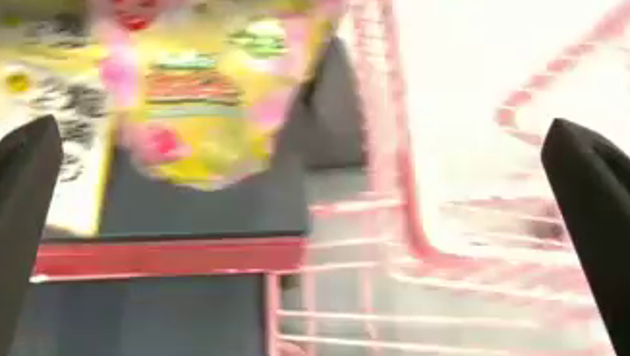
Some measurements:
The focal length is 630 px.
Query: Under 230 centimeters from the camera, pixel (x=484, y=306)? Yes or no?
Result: yes
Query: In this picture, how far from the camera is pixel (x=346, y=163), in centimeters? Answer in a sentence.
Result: From the lens, pixel (x=346, y=163) is about 120.3 centimeters away.
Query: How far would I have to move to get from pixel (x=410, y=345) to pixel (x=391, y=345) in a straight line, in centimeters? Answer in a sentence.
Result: The distance of pixel (x=410, y=345) from pixel (x=391, y=345) is about 2.9 centimeters.
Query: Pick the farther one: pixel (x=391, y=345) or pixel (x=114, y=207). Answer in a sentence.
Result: For pixel (x=391, y=345) versus pixel (x=114, y=207), the deeper object is pixel (x=391, y=345).
